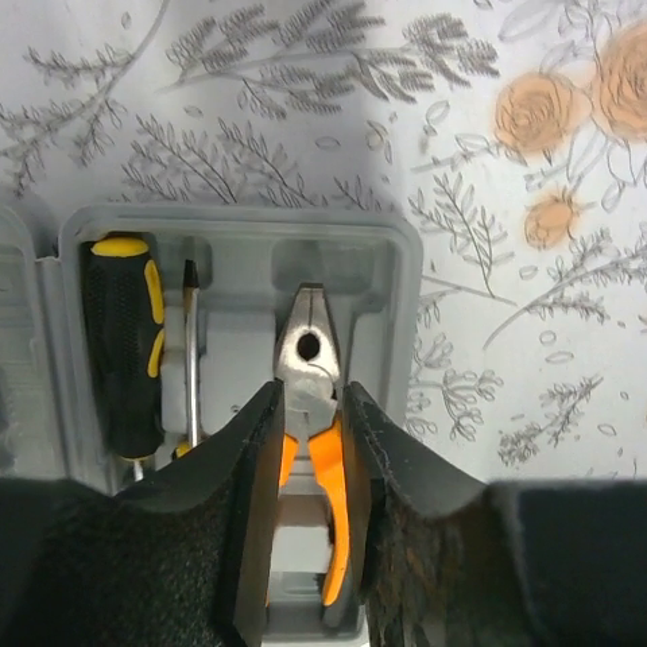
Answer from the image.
To tap the black-and-yellow screwdriver @ column 120, row 343 on the edge nearest to the gripper, which edge should the gripper aim for, left or right as seen by the camera?
Right
Would swinging the camera right bring the thin screwdriver @ column 192, row 351 closer to the middle of the image?
No
